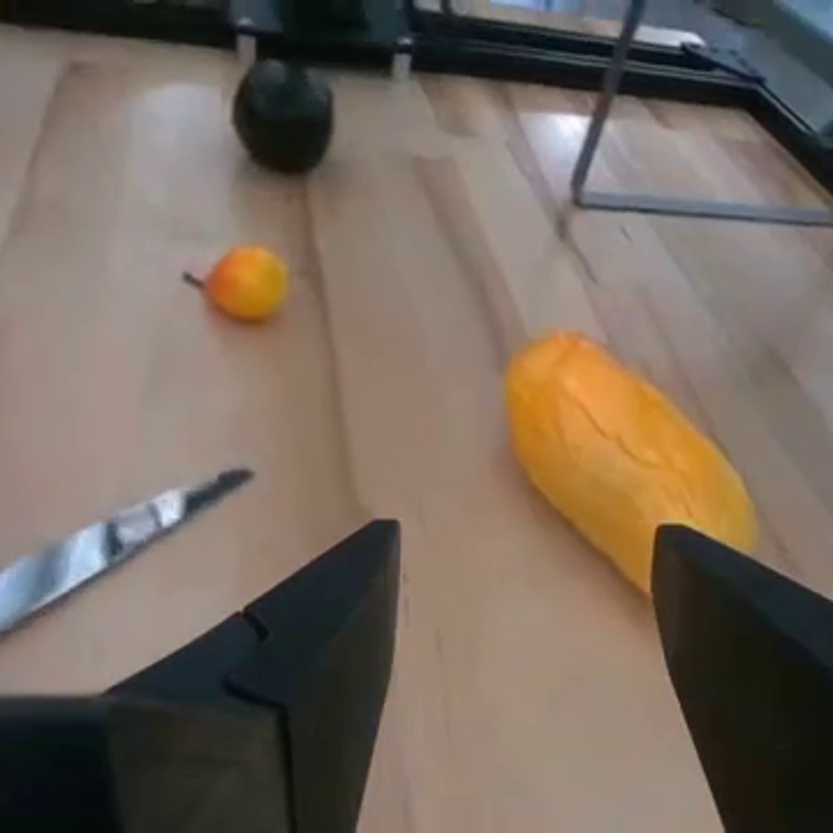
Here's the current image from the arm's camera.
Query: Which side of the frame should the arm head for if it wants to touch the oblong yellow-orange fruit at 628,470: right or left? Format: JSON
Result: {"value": "right"}
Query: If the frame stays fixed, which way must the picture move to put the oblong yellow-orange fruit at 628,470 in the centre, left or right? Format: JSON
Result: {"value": "left"}
